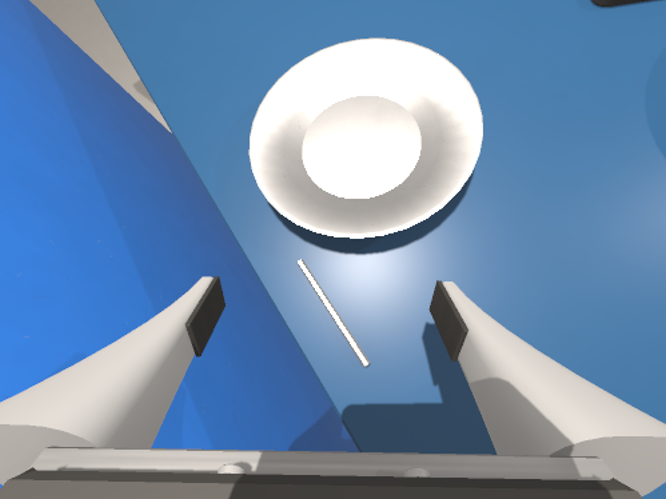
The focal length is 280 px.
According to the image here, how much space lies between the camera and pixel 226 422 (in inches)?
10.68

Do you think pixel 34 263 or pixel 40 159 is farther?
pixel 40 159

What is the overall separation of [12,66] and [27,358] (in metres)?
0.390

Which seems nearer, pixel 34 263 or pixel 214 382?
pixel 34 263

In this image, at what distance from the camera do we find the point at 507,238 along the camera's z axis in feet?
0.555

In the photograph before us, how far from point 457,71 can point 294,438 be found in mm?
435

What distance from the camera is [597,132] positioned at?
0.584ft

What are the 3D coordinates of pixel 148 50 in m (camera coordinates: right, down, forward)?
(-0.179, -0.194, 0.266)

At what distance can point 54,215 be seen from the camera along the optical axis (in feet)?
0.792

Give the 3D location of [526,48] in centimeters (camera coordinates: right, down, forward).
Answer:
(14.1, -14.6, 20.2)

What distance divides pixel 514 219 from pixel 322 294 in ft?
0.419

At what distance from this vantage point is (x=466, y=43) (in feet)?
0.694

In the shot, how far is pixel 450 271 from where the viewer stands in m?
0.169

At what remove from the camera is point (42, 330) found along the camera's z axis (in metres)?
0.175

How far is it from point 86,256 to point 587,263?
0.377m

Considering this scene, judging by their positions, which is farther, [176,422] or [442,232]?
[176,422]

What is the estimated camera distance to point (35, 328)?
172 mm
